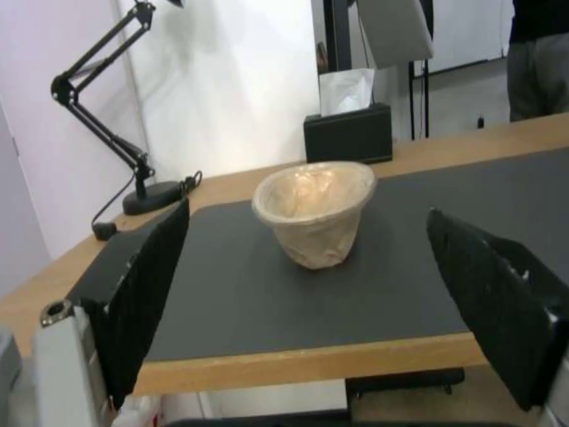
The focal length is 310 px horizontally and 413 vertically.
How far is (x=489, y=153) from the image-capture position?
2.020 ft

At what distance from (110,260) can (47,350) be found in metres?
0.03

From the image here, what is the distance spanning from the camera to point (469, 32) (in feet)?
8.49

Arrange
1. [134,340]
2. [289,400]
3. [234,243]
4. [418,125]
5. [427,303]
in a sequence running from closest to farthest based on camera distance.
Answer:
[134,340], [427,303], [234,243], [289,400], [418,125]

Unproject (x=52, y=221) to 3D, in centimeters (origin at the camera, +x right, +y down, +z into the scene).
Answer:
(-74.3, 2.0, 97.6)

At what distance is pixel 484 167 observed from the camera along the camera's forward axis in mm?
550

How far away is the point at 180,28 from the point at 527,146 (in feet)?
2.78

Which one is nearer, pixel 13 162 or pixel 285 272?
pixel 285 272

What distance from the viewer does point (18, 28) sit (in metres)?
0.85

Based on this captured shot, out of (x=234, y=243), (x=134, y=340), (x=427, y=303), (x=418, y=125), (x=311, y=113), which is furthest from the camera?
(x=418, y=125)

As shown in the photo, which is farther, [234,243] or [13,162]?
[13,162]

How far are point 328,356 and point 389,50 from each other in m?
2.03

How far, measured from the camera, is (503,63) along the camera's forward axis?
2672 mm

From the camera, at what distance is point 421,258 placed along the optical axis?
0.36m

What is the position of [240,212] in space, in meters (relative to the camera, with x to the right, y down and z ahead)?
(-0.085, -0.002, 0.601)

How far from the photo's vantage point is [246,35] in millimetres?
836

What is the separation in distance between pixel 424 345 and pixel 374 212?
235 millimetres

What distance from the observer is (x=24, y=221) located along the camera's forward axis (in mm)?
928

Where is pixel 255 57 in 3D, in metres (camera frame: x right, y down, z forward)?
(-0.078, -0.318, 0.846)

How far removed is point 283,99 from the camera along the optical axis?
2.831ft

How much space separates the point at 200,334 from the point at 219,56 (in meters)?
0.68

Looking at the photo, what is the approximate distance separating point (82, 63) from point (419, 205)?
75.5 centimetres

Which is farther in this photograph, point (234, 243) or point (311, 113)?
point (311, 113)
